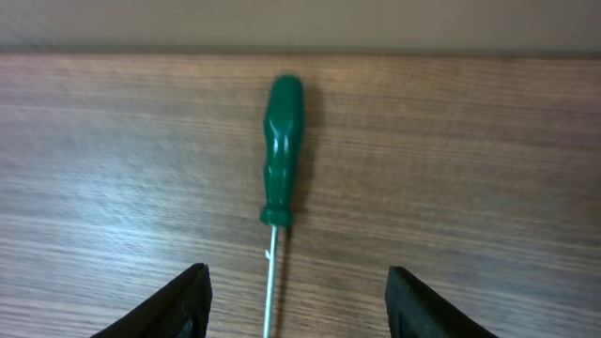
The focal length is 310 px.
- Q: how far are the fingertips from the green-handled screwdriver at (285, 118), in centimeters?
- 7.9 cm from the fingertips.
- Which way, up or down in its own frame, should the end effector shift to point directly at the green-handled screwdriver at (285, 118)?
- It's up in the gripper's frame.
